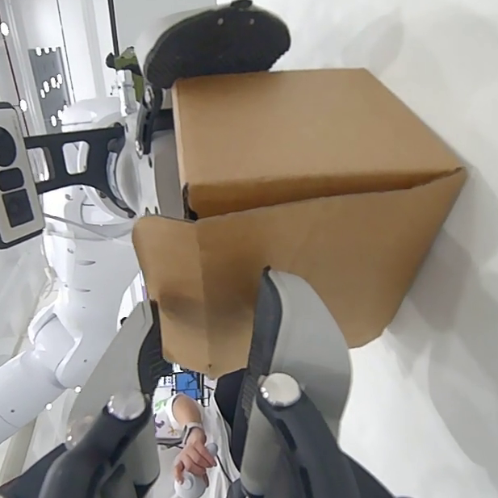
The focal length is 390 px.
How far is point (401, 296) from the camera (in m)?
0.147
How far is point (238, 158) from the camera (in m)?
0.114
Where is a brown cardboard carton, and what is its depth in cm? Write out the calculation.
Location: (313, 173)
Edge pixels: (134, 242), (464, 172)
Apparent size = √((464 - 134)² + (242 - 172)²) = 337 px
True size ≈ 10.0 cm
Distance from the camera = focal length × true size / apparent size = 390 × 10.0 / 337 = 11.6 cm
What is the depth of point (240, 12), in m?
0.131
